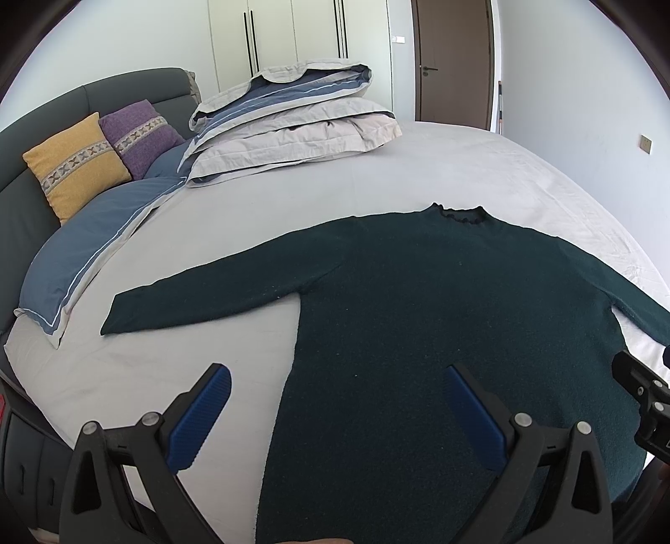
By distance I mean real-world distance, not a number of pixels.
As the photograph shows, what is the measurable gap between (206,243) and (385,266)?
0.334 meters

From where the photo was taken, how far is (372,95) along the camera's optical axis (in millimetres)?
1718

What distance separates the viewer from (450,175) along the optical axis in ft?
1.908

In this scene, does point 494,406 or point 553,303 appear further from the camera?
point 553,303

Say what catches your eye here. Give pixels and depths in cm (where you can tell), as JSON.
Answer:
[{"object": "brown door", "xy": [454, 63]}, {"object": "purple cushion", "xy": [140, 136], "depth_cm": 73.6}, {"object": "dark headboard", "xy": [126, 90]}, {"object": "blue pillow", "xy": [88, 247]}, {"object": "yellow cushion", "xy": [76, 165]}]

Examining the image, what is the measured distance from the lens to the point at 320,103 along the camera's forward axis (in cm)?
64.2

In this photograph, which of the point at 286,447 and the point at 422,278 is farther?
the point at 422,278

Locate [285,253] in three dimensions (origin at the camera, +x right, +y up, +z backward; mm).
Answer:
(-74, 54, -367)

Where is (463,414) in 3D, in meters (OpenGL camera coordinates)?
(0.050, -0.048, -0.083)

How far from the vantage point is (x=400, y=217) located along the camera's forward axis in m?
0.414

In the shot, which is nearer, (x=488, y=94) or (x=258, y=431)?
(x=258, y=431)

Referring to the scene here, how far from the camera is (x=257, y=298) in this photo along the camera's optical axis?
12.21 inches

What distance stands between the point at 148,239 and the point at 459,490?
2.350 ft

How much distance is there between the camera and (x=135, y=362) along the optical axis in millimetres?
253

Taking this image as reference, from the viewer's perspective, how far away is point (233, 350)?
10.52 inches

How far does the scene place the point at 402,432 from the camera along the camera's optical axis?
0.611ft

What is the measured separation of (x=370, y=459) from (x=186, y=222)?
593 millimetres

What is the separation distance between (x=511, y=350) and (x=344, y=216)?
0.349 meters
